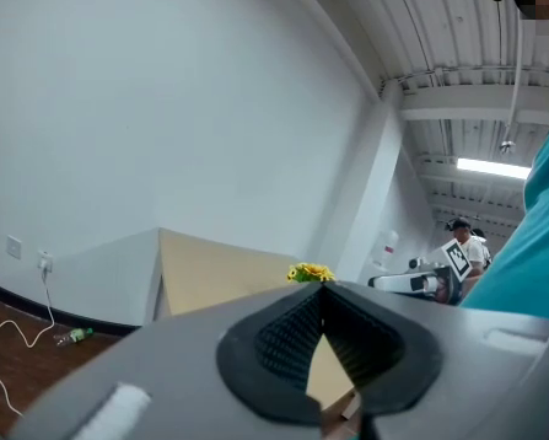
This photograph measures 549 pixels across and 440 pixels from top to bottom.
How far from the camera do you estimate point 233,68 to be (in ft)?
2.773

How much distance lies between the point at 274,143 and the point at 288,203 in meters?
0.439

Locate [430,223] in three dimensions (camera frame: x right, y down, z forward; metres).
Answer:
(4.177, 0.210, 3.950)

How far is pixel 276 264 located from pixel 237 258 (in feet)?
0.891

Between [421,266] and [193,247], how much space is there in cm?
88.8

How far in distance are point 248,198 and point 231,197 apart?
0.368 ft

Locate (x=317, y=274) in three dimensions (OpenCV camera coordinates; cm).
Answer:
(16.3, 21.8, 71.1)

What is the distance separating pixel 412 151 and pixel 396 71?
5.164 ft

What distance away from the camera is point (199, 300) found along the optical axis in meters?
0.520

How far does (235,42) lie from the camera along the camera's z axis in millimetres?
784

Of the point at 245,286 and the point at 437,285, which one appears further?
the point at 245,286

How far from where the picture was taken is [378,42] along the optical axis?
1157mm

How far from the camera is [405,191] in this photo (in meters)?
2.689

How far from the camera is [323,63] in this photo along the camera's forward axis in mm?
1132

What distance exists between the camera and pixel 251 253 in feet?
3.861

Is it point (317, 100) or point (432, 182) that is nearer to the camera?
point (317, 100)

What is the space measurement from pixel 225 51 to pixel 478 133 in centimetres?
311.8

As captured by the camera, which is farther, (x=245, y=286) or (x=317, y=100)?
(x=317, y=100)

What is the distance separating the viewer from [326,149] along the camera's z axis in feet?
4.627

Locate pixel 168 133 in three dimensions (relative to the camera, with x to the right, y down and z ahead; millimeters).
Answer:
(-527, -397, 811)

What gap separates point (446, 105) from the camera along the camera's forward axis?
112.2cm

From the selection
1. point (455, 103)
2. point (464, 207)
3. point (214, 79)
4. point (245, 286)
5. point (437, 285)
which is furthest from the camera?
point (464, 207)

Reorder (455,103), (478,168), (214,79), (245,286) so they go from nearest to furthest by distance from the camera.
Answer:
(245,286) → (214,79) → (455,103) → (478,168)
